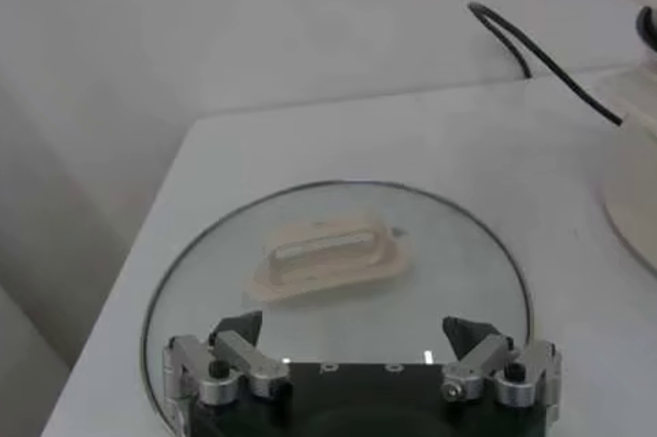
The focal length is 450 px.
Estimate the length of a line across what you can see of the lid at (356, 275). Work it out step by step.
Real span ≈ 28.4 cm
Opposite edges: (150, 304), (508, 255)
Span in the image = √((508 − 150)² + (304 − 255)²) = 361 px
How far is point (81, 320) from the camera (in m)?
0.84
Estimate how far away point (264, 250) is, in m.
0.30
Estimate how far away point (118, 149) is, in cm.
63.2
